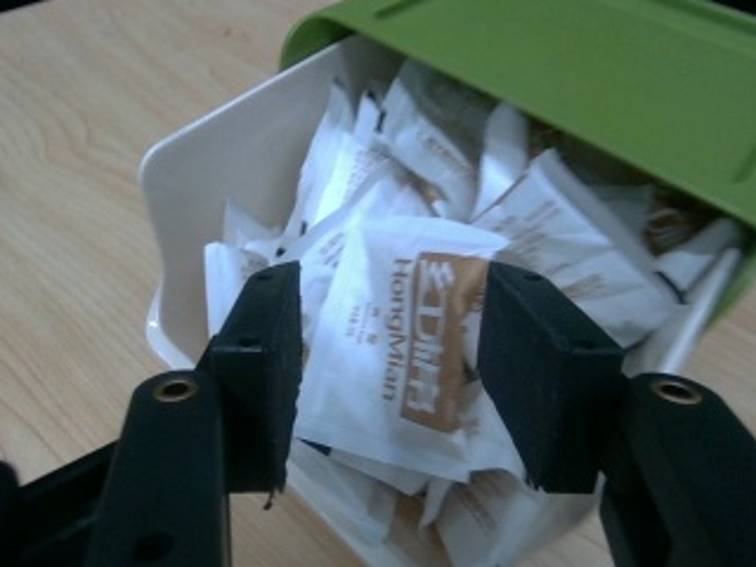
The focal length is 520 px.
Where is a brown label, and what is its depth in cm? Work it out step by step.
Location: (447, 277)
Endpoints: (421, 425), (450, 257)
Size in pixels = √((450 - 421)² + (425 - 257)²) = 170 px
Real size ≈ 4.3 cm
Distance from the camera = focal length × real size / size in pixels = 520 × 4.3 / 170 = 13.2 cm
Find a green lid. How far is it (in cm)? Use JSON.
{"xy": [698, 90], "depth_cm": 15.4}
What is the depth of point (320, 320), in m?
0.148
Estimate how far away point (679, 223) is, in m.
0.144
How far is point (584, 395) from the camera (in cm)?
7.2
